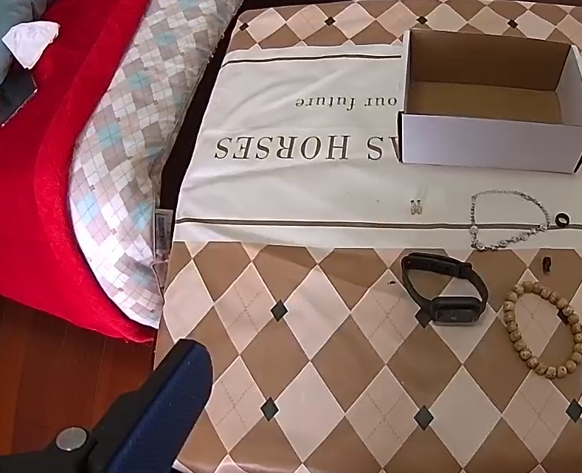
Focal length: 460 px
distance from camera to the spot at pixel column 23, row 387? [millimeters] 910 millimeters
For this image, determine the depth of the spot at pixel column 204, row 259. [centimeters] 42.2 centimeters
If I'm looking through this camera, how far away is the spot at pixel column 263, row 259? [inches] 16.1 inches
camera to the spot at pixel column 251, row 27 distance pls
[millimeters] 578 millimeters
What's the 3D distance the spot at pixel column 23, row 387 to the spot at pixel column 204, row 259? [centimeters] 82.8 centimeters
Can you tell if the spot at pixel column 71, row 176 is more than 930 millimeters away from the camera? no
